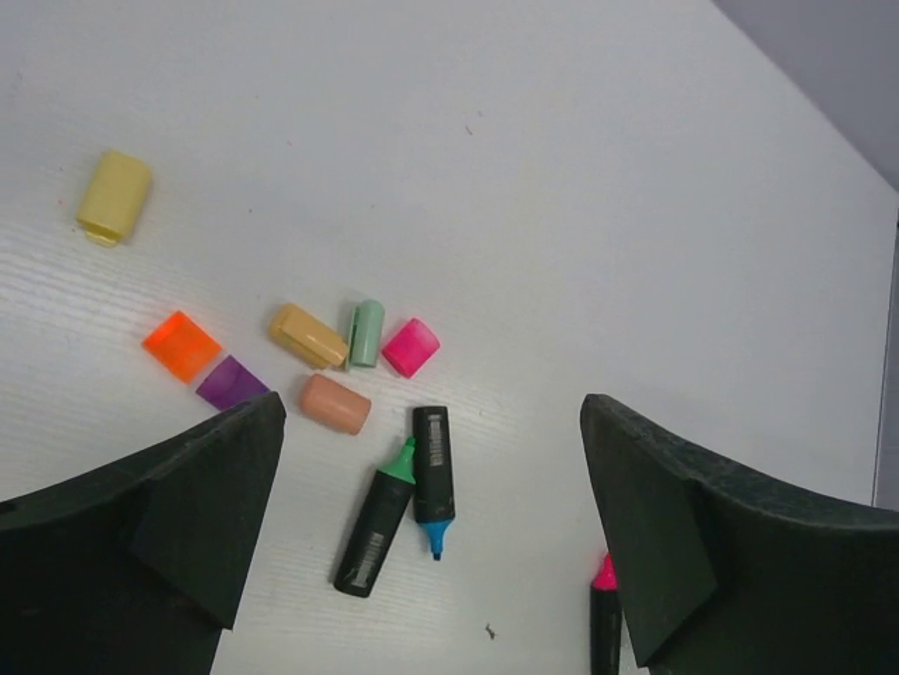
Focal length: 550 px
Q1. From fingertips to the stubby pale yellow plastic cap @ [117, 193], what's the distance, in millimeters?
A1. about 221 mm

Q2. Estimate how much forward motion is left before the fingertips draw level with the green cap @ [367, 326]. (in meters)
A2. about 0.135 m

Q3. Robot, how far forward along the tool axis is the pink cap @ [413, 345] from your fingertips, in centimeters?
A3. about 13.9 cm

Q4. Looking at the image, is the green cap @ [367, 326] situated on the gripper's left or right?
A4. left

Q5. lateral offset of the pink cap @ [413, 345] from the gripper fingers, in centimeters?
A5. 1.9 cm left

